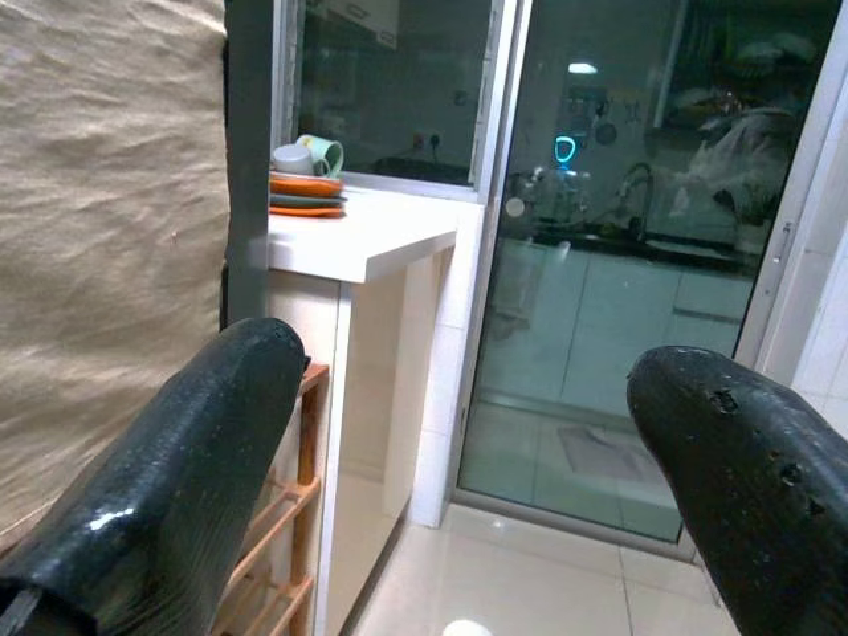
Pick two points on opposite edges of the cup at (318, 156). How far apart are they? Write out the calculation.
Physical size ≈ 6.0 cm
Edge pixels: (316, 169), (323, 138)
Size in the image = sqrt((323 - 316)^2 + (169 - 138)^2) = 32 px
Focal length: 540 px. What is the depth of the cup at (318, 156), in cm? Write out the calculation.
Distance from the camera = focal length * physical size / size in the image = 540 * 6.0 / 32 = 101.2 cm
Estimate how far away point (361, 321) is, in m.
0.747
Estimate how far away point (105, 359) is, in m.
0.369
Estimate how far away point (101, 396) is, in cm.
36.9
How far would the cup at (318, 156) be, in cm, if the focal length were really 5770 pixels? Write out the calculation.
Distance from the camera = focal length * physical size / size in the image = 5770 * 6.0 / 32 = 1081.9 cm
